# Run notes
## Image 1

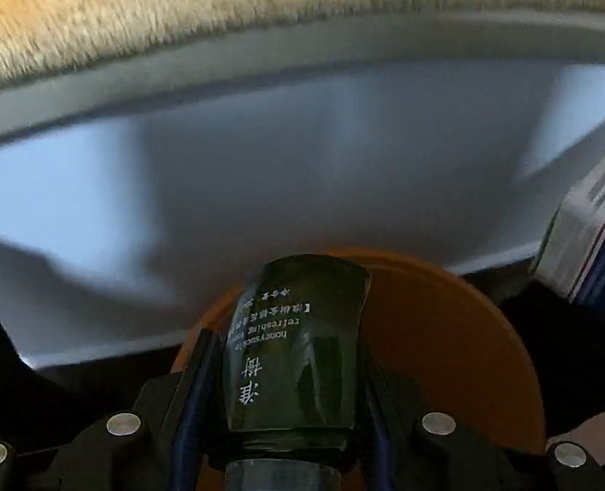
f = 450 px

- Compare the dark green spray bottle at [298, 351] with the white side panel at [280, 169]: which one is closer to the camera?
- the dark green spray bottle
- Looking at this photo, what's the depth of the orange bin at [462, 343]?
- about 11.8 inches
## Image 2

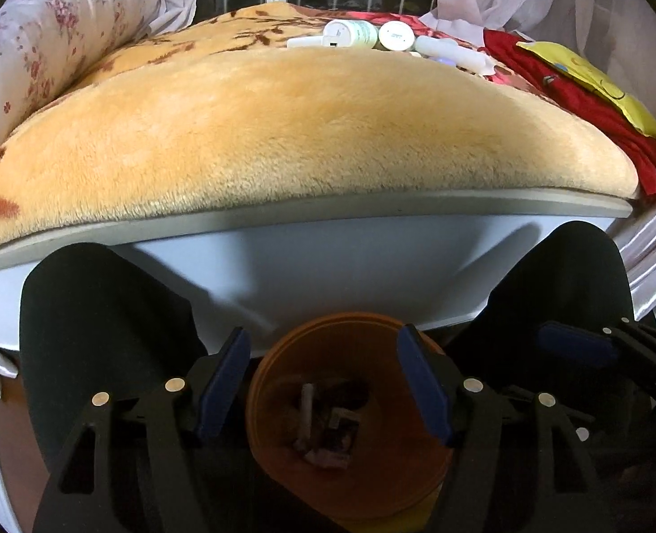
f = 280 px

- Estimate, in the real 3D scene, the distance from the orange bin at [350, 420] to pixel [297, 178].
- about 17.8 inches
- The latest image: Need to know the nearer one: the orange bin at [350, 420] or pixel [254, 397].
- pixel [254, 397]
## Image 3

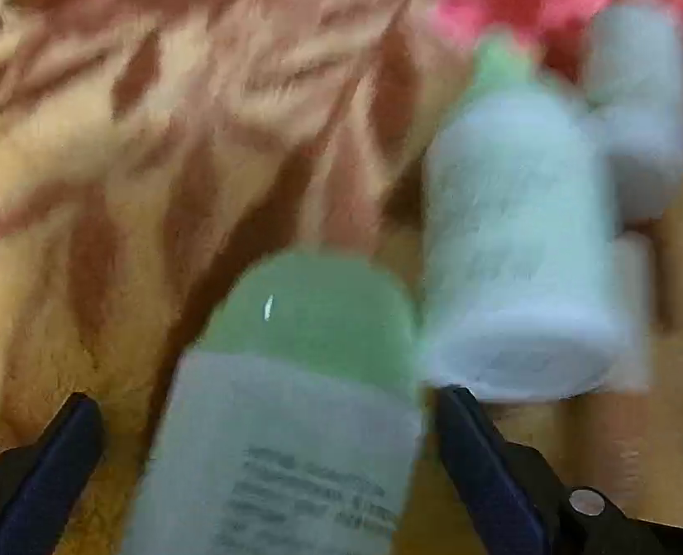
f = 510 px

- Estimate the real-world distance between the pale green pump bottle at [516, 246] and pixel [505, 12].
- about 5.9 inches
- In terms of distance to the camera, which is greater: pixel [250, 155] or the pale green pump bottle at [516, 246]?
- pixel [250, 155]
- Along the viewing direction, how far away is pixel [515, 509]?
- about 3.0 inches
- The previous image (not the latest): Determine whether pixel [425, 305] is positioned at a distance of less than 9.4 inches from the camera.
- no
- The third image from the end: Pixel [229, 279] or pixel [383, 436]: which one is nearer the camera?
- pixel [383, 436]
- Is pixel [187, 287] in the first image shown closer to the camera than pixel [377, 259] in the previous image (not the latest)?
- no
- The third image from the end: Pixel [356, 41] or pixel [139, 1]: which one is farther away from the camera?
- pixel [356, 41]
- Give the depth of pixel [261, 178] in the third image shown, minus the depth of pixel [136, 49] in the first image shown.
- 1.3 inches
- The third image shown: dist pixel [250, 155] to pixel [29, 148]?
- about 3.4 inches
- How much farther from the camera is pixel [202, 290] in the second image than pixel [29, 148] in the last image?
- 4.0 inches
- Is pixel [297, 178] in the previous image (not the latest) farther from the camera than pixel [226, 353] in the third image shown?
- yes
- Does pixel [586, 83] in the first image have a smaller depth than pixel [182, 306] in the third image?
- no
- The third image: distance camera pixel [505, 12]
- about 7.6 inches
